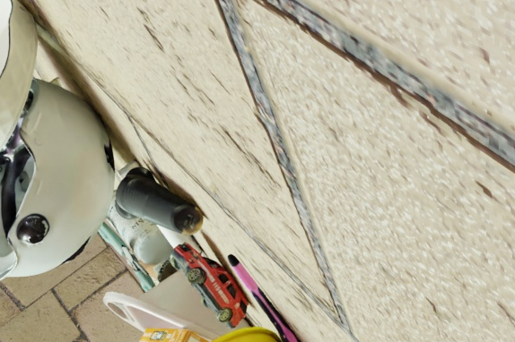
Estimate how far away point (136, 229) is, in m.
1.18
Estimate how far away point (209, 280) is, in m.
0.90
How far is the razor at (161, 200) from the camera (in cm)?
87.3
